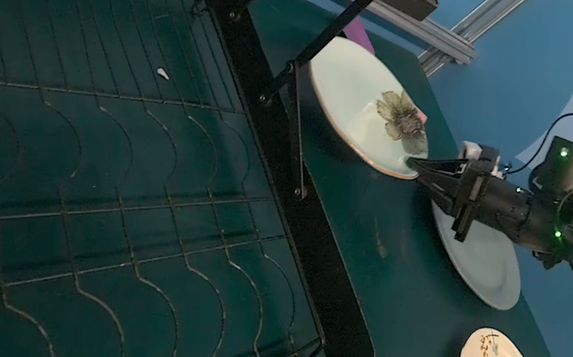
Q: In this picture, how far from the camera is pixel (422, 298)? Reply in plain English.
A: Roughly 22.5 inches.
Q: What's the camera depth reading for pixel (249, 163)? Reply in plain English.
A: Its depth is about 19.5 inches.
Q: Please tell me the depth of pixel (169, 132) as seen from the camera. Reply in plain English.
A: Estimated at 17.8 inches.
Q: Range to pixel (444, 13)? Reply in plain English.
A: Maybe 35.3 inches.
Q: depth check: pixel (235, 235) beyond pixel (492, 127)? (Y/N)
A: N
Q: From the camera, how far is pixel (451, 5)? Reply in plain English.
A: Looks like 34.5 inches.
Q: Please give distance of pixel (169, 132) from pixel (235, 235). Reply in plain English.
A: My estimate is 3.9 inches.
